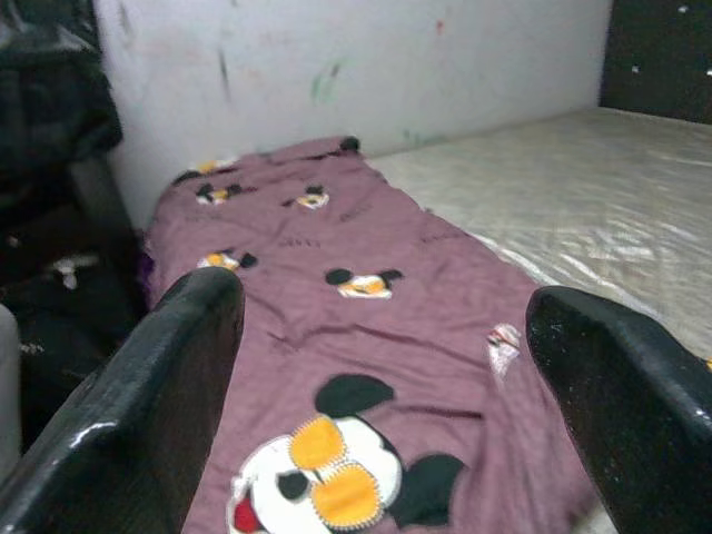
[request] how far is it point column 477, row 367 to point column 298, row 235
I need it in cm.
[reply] Around 55.9 centimetres.
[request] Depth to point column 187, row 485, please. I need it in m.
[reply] That's 0.074 metres.
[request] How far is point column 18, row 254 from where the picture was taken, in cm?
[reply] Somewhere near 100.3 centimetres.
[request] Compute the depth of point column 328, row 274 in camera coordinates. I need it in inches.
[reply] 34.2 inches, roughly.
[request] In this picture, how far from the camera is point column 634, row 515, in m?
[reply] 0.067 metres.
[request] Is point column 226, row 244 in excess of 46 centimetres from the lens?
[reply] yes
